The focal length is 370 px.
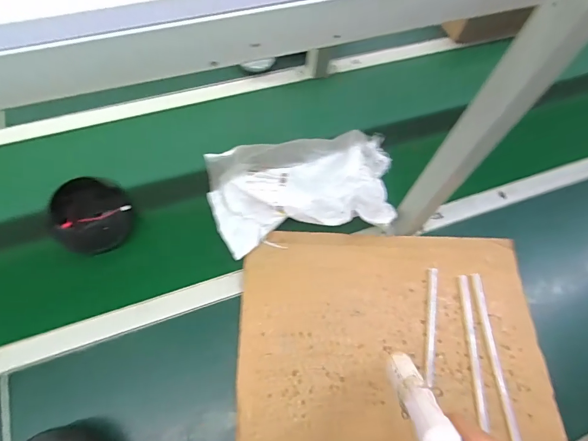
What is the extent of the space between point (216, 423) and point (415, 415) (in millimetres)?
307

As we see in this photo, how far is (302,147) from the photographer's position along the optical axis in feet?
2.229

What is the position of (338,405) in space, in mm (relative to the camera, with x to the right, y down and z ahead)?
(68, 281, 568)

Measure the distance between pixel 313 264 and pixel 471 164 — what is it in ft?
0.989

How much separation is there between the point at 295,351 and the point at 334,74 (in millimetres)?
650

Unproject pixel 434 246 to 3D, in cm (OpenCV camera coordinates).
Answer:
(26.1, 4.8, 69.5)

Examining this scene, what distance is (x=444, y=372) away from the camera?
597 mm

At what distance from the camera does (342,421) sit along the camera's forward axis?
55.8 cm

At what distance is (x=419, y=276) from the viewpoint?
66.9 centimetres

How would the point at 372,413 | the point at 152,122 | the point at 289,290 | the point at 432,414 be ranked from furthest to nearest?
the point at 152,122 → the point at 289,290 → the point at 372,413 → the point at 432,414

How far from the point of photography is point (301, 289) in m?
0.643

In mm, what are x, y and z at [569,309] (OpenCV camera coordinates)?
(513, 166, 693)

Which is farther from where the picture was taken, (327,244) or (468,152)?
(327,244)

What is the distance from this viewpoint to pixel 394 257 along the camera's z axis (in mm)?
683

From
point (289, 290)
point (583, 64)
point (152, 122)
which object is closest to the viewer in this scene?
point (289, 290)

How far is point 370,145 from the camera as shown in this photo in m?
0.699

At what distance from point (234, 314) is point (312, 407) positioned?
194 millimetres

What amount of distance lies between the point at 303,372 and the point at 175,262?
0.348m

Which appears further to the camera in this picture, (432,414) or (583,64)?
(583,64)

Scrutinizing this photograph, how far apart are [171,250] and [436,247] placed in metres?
0.519

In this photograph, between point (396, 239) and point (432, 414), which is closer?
point (432, 414)

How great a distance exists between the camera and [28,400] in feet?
1.812

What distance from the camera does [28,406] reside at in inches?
21.65
